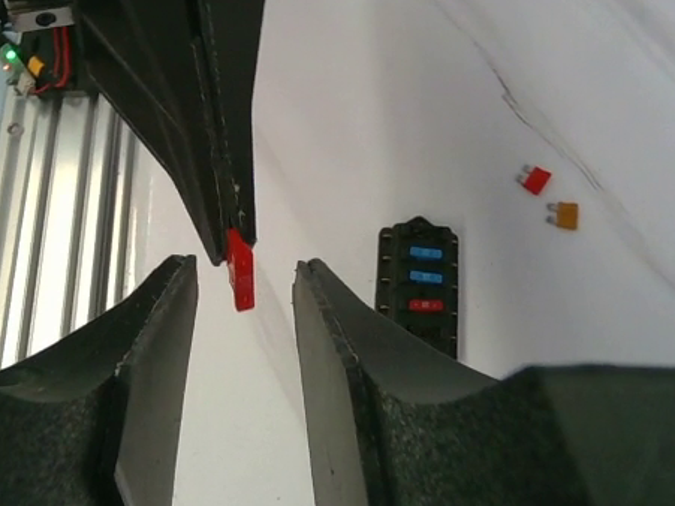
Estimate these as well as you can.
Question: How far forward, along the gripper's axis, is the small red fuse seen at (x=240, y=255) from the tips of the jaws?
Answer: Something like 0.8 centimetres.

